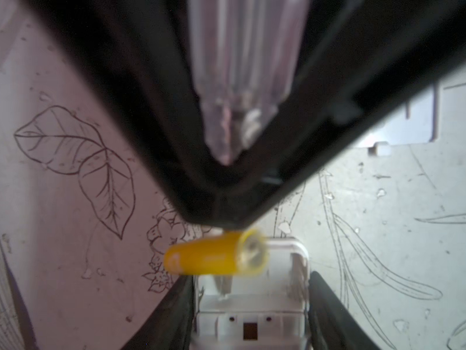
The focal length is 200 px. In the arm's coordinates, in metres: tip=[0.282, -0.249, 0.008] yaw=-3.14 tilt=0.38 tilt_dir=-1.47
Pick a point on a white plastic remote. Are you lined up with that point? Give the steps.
White plastic remote: at (248, 315)
Spot straight below the gripper: (248, 283)
Error right in the image ≈ 0.001 m
Error up in the image ≈ -0.006 m
Image right, in the arm's axes = (cos(yaw), sin(yaw)) = (cos(-3.14), sin(-3.14)) = (-1.000, -0.002)
Image up, in the arm's axes = (-sin(yaw), cos(yaw)) = (0.002, -1.000)
Move = error right * image right + error up * image up = 0.001 * (-1.000, -0.002) + (-0.006) * (0.002, -1.000) = (-0.001, 0.006) m
New position = tip + move = (0.282, -0.249) + (-0.001, 0.006) = (0.281, -0.243) m
Distance to move = sqrt((-0.001)^2 + 0.006^2) = 0.006 m
Lined up (within 0.02 m)? 0.006 < 0.02, so yes
